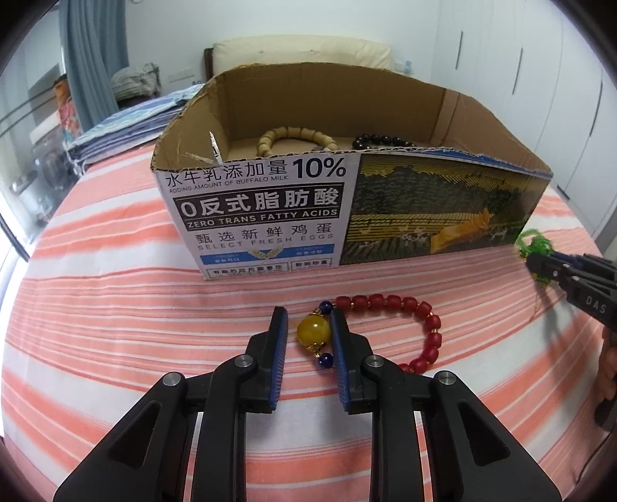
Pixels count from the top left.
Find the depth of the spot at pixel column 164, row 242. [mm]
160
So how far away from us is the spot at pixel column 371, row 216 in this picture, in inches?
5
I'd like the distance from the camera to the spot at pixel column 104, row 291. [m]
0.13
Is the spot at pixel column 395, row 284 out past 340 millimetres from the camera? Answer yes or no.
no
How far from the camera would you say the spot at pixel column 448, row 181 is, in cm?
10
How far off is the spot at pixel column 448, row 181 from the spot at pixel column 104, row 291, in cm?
23
